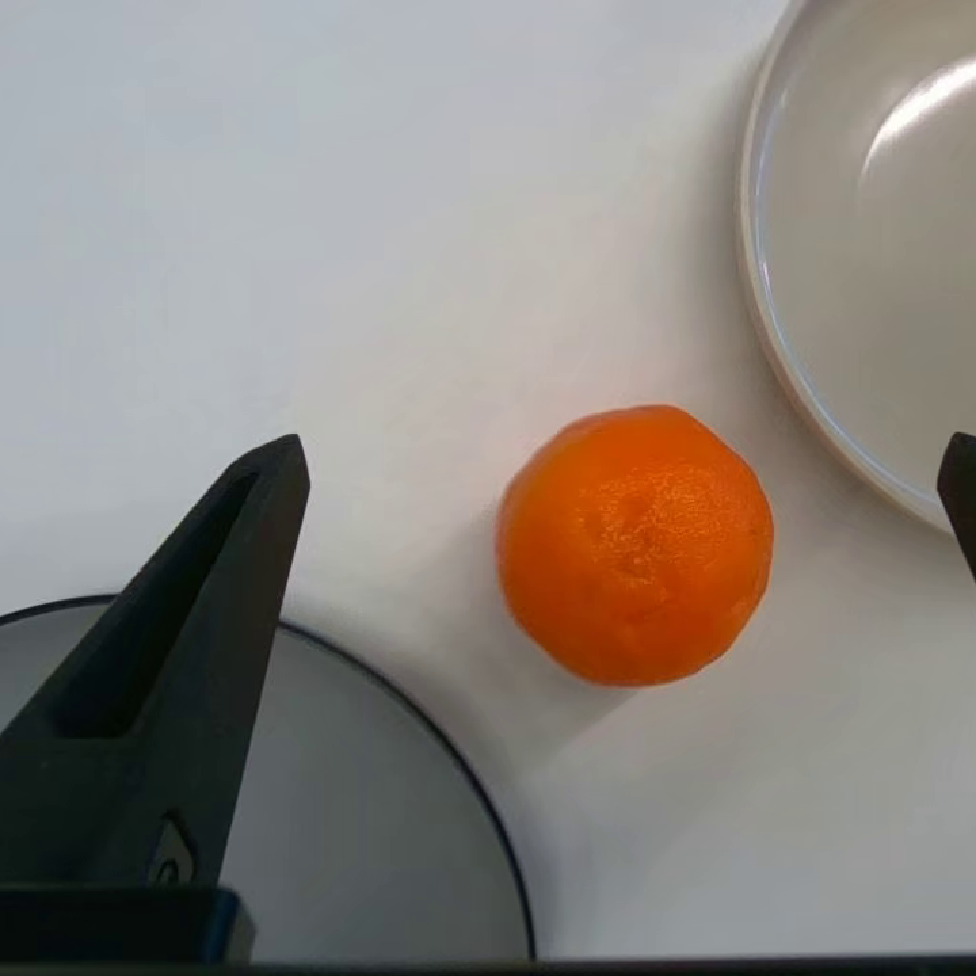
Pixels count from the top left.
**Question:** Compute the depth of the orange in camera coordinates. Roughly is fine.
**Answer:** About 20 cm

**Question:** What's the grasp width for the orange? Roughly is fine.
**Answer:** About 7 cm

